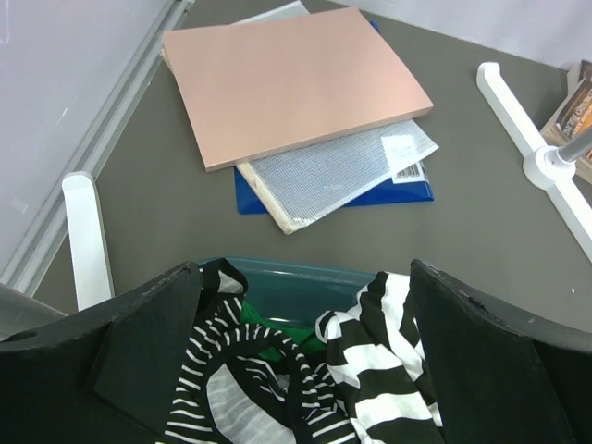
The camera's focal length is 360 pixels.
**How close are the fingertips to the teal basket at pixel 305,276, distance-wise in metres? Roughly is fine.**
Roughly 0.17 m

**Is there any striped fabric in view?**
Yes, there is striped fabric between the gripper's fingers.

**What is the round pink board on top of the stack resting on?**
The board is rectangular, not round; it rests on other flat items.

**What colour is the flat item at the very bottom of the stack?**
Blue

